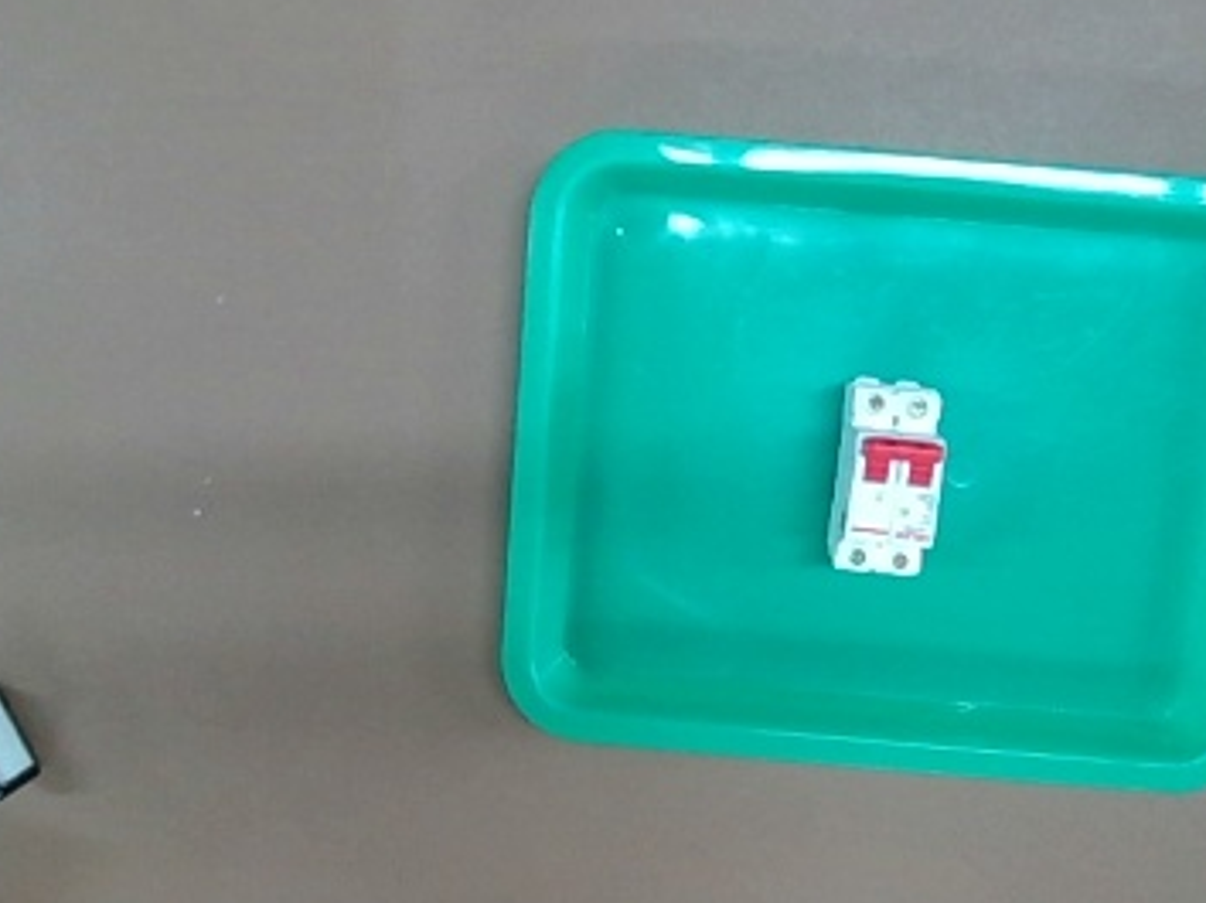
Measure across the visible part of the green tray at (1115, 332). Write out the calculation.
Physical span ≈ 26.3 cm
Edges: (886, 768), (937, 157)
Apparent span = √((937 - 886)² + (768 - 157)²) = 613 px
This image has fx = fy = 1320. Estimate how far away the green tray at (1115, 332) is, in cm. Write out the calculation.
Depth = focal length · physical span / apparent span = 1320 · 26.3 / 613 = 56.6 cm
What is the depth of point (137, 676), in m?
0.61
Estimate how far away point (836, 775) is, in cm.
60.7
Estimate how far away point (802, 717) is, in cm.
58.5
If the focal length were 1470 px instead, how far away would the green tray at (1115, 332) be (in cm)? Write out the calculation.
Depth = focal length · physical span / apparent span = 1470 · 26.3 / 613 = 63.1 cm
